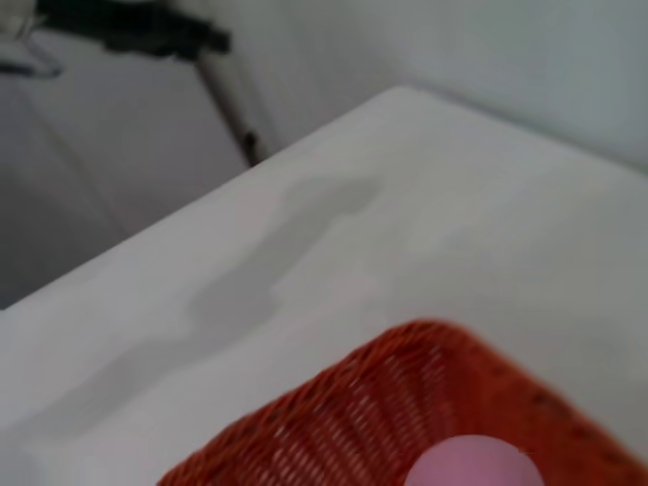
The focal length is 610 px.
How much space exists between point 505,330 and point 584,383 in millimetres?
68

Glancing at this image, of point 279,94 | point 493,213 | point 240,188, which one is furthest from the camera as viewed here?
point 279,94

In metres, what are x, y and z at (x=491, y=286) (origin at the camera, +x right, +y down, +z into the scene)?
(0.124, 0.032, 0.475)

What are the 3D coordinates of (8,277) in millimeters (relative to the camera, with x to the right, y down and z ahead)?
(-557, 58, 1070)

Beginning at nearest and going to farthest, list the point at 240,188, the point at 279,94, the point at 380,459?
the point at 380,459, the point at 240,188, the point at 279,94

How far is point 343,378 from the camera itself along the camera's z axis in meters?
0.37

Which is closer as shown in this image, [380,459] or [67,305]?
[380,459]

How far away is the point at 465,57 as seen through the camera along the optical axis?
623 mm

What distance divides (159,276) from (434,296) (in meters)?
0.32

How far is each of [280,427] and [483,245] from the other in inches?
9.65

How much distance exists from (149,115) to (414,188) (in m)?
0.62

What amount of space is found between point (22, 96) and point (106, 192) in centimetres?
21.0

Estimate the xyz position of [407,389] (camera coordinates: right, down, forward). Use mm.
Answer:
(48, 91, 384)

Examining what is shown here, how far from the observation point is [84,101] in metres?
1.00

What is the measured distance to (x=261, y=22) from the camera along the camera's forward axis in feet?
2.99

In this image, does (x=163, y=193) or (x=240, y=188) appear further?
(x=163, y=193)

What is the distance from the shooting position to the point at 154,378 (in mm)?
543

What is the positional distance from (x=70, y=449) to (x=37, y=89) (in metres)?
0.65

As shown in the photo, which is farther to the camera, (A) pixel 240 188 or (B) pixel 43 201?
(B) pixel 43 201

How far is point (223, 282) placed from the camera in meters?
0.61

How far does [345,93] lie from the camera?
2.865 ft

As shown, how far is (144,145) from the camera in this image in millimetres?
1085

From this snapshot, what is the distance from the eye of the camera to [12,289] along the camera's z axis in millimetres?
1080
